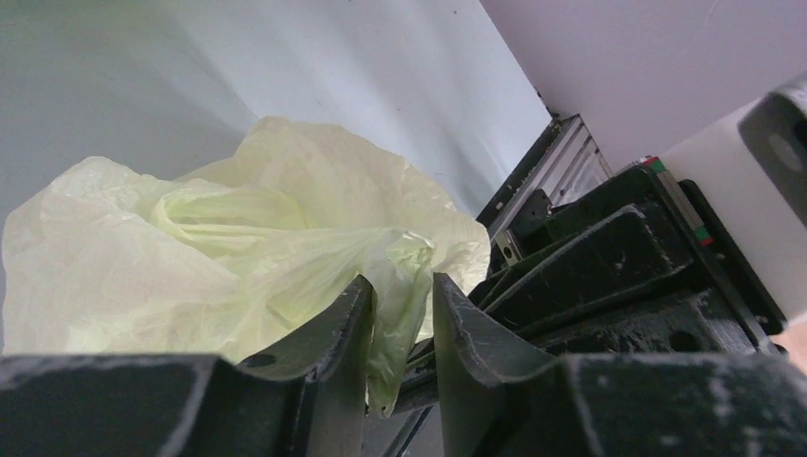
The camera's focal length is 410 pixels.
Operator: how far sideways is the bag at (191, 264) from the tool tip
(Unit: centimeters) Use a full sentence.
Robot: Relative to the jaws, the side-to-side position of the bag at (191, 264) is 9.0 centimeters left.
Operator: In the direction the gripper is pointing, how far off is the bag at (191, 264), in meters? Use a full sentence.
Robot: The along-axis distance from the fingertips to the bag at (191, 264) works out to 0.019 meters.
